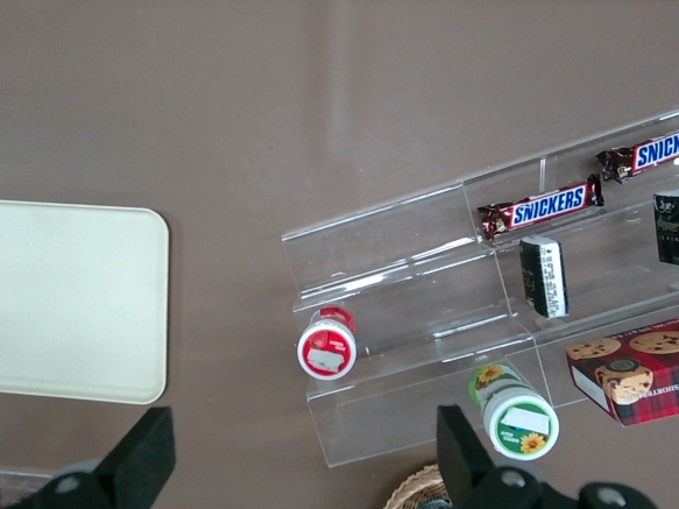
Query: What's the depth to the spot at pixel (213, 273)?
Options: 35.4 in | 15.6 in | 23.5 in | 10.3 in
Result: 23.5 in
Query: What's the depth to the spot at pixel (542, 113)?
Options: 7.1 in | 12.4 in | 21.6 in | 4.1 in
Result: 21.6 in
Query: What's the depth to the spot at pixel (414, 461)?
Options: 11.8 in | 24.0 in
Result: 24.0 in
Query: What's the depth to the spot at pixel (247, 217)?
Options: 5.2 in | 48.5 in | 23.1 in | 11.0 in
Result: 23.1 in
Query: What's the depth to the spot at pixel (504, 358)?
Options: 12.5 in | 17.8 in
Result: 17.8 in
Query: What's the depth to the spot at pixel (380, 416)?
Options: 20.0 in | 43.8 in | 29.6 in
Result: 20.0 in
